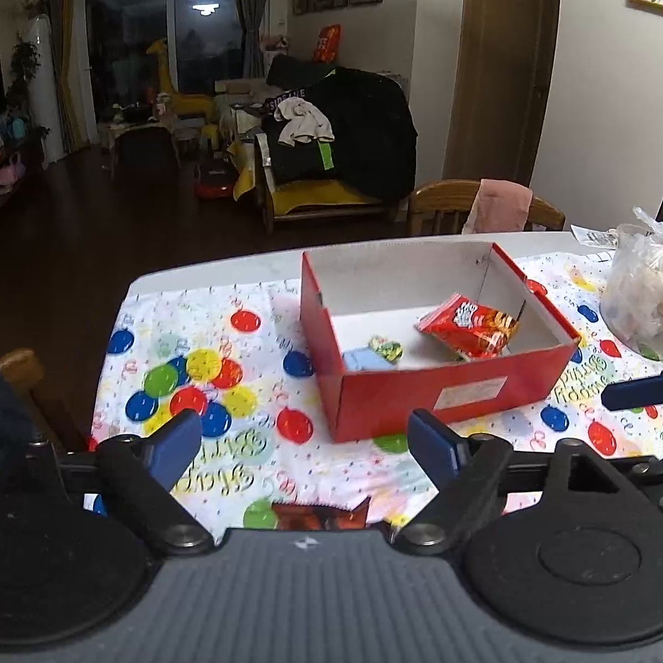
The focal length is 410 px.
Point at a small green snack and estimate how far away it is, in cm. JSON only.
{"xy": [389, 349], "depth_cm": 49.0}
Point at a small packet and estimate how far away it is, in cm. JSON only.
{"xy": [474, 329], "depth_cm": 44.8}
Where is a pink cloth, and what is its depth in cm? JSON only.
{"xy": [501, 206], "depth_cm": 94.4}
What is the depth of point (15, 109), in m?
2.97
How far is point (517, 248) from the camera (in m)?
0.74
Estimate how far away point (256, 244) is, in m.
2.14
